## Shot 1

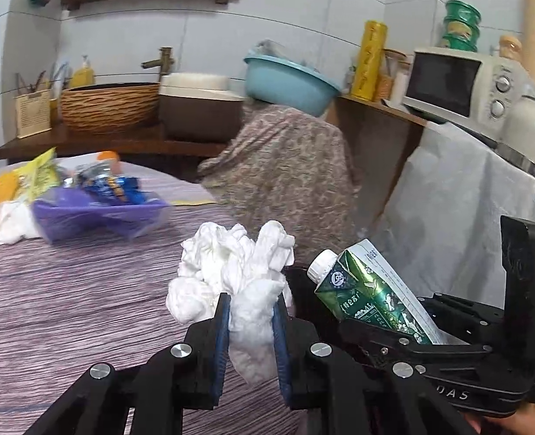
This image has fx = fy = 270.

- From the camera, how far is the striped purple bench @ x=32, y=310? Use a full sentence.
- From the viewpoint of this photo, the striped purple bench @ x=32, y=310 is 17.0 cm away.
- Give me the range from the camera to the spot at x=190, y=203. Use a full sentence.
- The spot at x=190, y=203 sits 40.6 cm from the camera.
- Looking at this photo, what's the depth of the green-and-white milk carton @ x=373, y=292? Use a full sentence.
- In this image, the depth of the green-and-white milk carton @ x=373, y=292 is roughly 15.4 cm.
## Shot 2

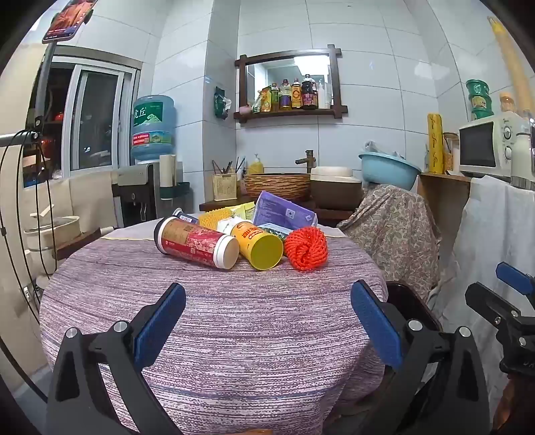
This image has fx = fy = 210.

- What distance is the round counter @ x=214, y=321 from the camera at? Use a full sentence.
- Measured from the camera, the round counter @ x=214, y=321 is 23.9 cm away.
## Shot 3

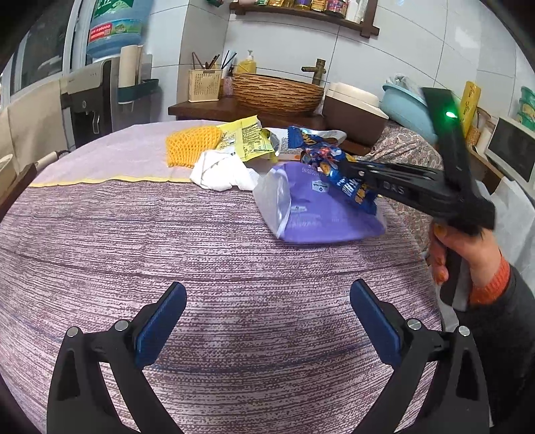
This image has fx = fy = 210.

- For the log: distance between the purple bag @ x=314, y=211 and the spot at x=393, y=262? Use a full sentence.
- Taking depth into account, the purple bag @ x=314, y=211 and the spot at x=393, y=262 are 14.1 cm apart.
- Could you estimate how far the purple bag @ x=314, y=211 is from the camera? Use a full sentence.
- Judging by eye, the purple bag @ x=314, y=211 is 23.0 cm from the camera.
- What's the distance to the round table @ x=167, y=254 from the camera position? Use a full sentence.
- The round table @ x=167, y=254 sits 19.1 cm from the camera.
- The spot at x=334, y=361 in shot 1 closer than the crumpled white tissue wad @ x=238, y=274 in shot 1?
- yes
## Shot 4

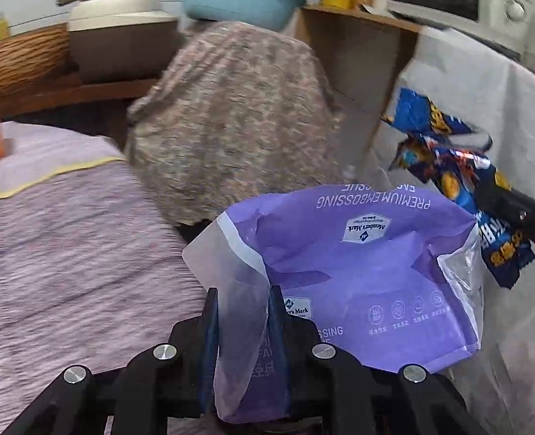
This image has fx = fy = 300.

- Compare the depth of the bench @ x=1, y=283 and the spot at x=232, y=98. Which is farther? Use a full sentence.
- Given the bench @ x=1, y=283 and the spot at x=232, y=98, the farther one from the lens is the spot at x=232, y=98.
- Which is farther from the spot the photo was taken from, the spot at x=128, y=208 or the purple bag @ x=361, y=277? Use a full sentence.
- Ranking the spot at x=128, y=208 and the purple bag @ x=361, y=277 by depth, the farther comes out as the spot at x=128, y=208.
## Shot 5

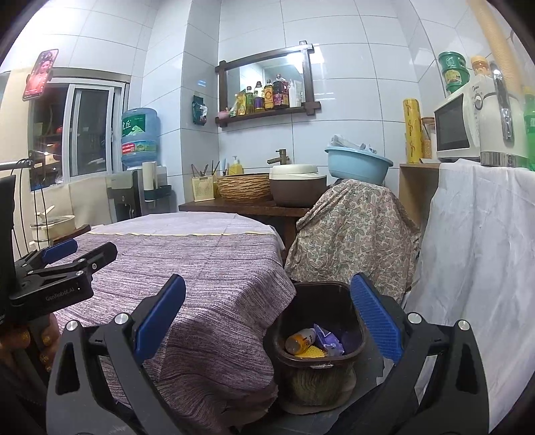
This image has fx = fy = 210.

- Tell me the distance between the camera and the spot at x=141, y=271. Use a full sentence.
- Relative to the camera, the spot at x=141, y=271 sits at a depth of 36.9 cm.
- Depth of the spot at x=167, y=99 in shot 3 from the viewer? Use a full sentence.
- The range from the camera to the spot at x=167, y=99 in shot 3 is 70.7 cm.
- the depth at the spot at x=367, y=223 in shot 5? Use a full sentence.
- The spot at x=367, y=223 in shot 5 sits 78.3 cm from the camera.
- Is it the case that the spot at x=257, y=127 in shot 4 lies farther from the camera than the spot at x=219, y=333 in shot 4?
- yes
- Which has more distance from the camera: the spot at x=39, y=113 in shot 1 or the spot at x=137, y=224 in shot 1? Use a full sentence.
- Depth comparison of the spot at x=137, y=224 in shot 1 and the spot at x=39, y=113 in shot 1: the farther is the spot at x=39, y=113 in shot 1.
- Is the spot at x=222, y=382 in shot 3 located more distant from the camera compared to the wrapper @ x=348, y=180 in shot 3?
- no
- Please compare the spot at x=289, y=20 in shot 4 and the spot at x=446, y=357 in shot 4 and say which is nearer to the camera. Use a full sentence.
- Of the two, the spot at x=289, y=20 in shot 4 and the spot at x=446, y=357 in shot 4, the one nearest the camera is the spot at x=446, y=357 in shot 4.
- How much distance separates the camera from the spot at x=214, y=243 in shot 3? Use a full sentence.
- The spot at x=214, y=243 in shot 3 sits 21.5 cm from the camera.
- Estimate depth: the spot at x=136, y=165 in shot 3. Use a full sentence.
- Along the camera's viewing axis, the spot at x=136, y=165 in shot 3 is 29.2 cm out.
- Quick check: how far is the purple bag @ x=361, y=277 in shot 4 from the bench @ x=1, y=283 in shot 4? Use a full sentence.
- Going straight from the purple bag @ x=361, y=277 in shot 4 to the bench @ x=1, y=283 in shot 4 covers 24.3 cm.
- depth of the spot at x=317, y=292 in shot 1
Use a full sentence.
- From where the picture was taken, the spot at x=317, y=292 in shot 1 is about 17.0 cm away.
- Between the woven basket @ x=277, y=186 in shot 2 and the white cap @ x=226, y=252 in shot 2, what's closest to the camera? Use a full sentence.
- From the camera's viewpoint, the closer of the woven basket @ x=277, y=186 in shot 2 and the white cap @ x=226, y=252 in shot 2 is the white cap.
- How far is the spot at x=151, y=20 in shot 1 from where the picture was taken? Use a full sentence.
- Along the camera's viewing axis, the spot at x=151, y=20 in shot 1 is 81.5 cm out.
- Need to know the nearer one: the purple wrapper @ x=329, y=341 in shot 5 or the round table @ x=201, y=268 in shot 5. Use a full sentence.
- Measured from the camera, the closer of the purple wrapper @ x=329, y=341 in shot 5 and the round table @ x=201, y=268 in shot 5 is the round table.
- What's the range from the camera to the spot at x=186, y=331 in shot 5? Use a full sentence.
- The distance between the camera and the spot at x=186, y=331 in shot 5 comes out to 24.5 cm.
